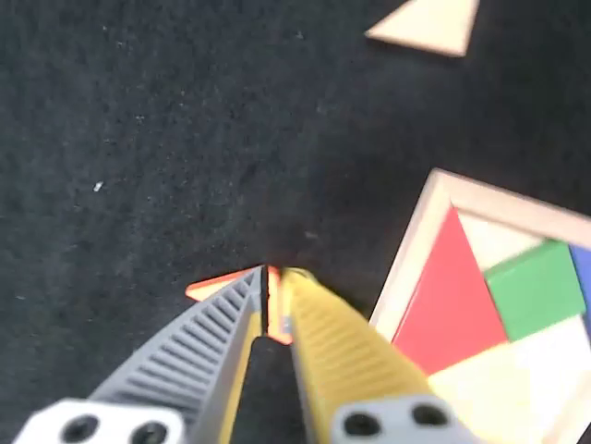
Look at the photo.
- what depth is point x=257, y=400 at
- It's roughly 19.4cm from the lens.
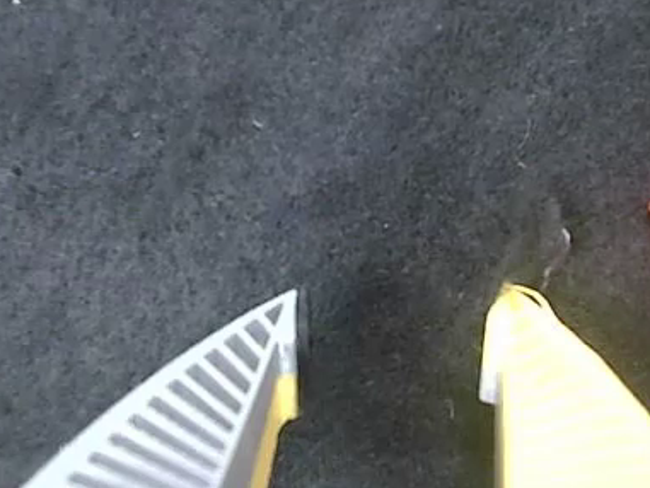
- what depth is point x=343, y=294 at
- It's roughly 13.6cm from the lens.
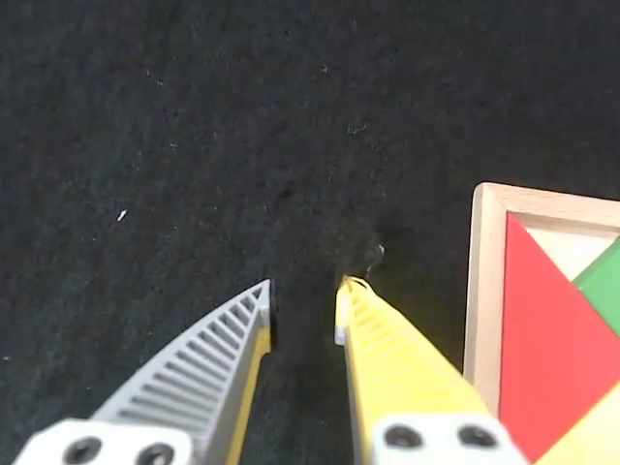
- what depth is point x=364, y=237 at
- It's roughly 16.0cm from the lens.
